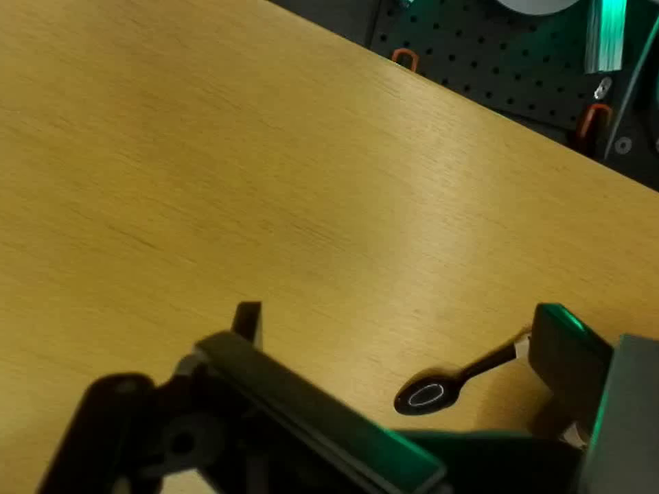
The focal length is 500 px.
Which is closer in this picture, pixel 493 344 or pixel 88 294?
pixel 88 294

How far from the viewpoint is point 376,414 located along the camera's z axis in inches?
17.30

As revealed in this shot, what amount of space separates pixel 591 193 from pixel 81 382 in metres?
0.45

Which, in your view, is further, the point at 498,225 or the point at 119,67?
the point at 498,225

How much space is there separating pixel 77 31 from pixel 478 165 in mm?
320

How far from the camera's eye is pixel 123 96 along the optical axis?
36.8 cm

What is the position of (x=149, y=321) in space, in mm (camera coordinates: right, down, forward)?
(-145, 60, 399)

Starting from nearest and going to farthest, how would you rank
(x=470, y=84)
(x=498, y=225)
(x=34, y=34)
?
1. (x=34, y=34)
2. (x=498, y=225)
3. (x=470, y=84)

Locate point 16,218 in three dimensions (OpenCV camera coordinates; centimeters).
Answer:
(-23.8, -2.2, 37.2)

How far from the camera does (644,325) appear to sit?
46.0cm

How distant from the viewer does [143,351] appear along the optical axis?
402 mm

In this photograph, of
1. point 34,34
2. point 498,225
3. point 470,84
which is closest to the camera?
point 34,34

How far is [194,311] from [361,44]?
335 millimetres

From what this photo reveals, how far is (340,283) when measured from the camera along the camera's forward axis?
1.361ft

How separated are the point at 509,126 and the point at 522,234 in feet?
0.29

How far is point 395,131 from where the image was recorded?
40.0cm

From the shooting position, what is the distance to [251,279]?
40.4 cm

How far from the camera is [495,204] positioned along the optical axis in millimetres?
421

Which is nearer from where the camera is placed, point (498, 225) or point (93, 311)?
point (93, 311)

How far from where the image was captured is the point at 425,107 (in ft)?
1.31

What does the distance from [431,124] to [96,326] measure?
12.25 inches

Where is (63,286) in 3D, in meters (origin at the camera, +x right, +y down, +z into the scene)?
(-0.209, 0.031, 0.385)

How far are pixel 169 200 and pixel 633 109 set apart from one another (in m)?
0.53
